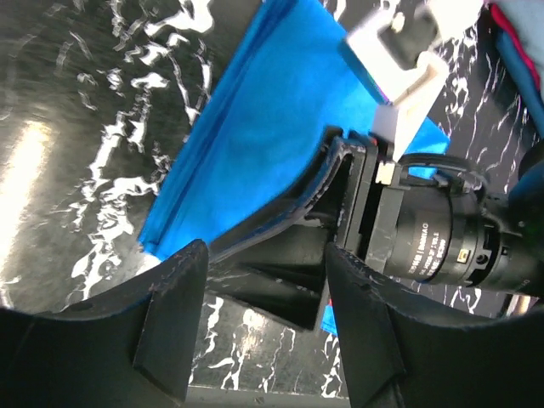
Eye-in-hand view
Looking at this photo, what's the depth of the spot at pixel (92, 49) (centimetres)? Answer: 21.8
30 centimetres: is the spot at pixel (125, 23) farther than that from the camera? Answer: no
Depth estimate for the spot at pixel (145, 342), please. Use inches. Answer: 3.0
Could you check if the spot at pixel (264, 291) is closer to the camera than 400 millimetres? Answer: yes
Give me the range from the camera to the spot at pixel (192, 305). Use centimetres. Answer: 12.1
